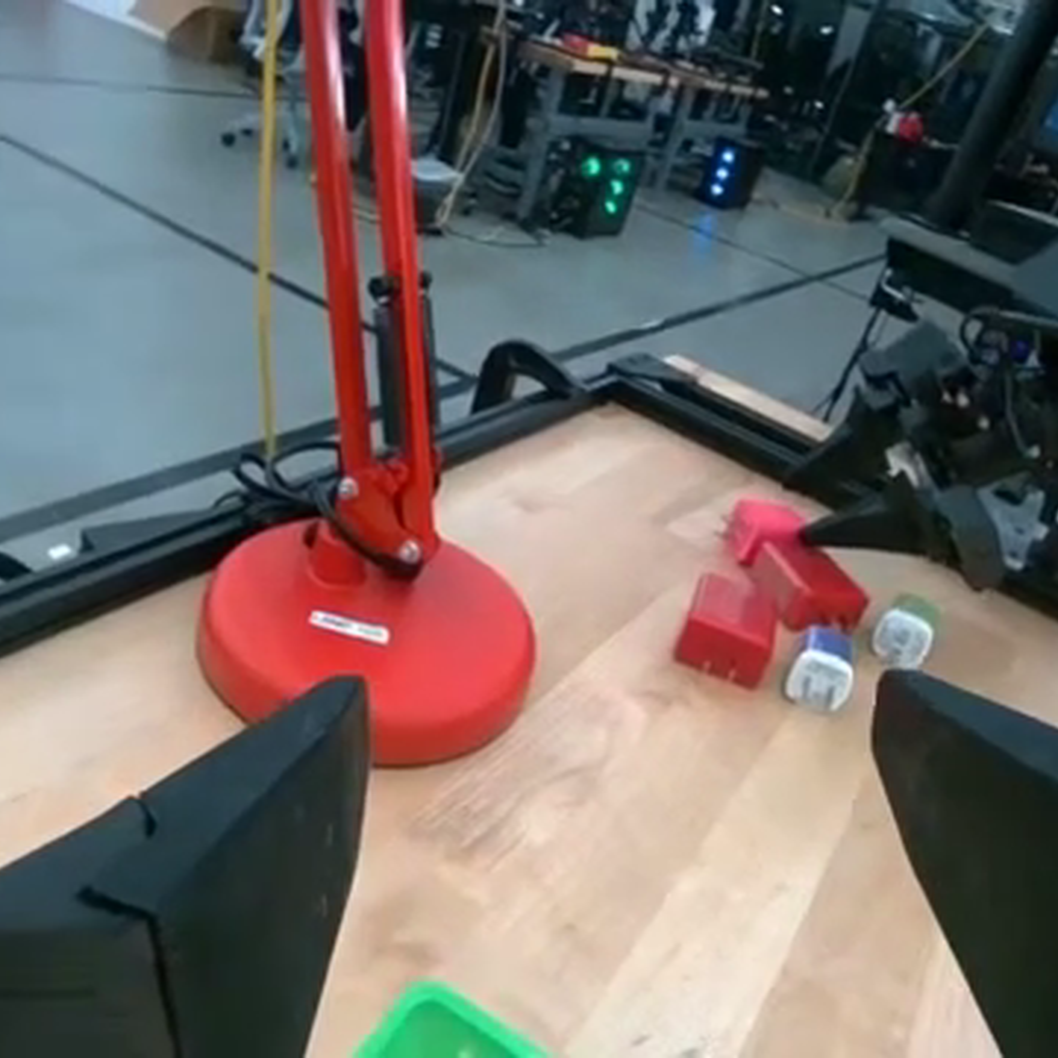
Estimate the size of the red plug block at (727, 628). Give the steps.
Real span: about 4.2 cm
Opposite edges: (689, 615), (770, 643)
Apparent span = sqrt((770 - 689)^2 + (643 - 615)^2) = 86 px
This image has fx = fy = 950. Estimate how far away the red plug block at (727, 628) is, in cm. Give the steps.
Distance = focal length * real span / apparent span = 950 * 4.2 / 86 = 46.4 cm
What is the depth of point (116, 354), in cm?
247.9
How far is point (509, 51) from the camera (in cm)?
454.9
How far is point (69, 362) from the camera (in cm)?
236.9
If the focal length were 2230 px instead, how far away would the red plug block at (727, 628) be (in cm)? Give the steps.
Distance = focal length * real span / apparent span = 2230 * 4.2 / 86 = 108.9 cm
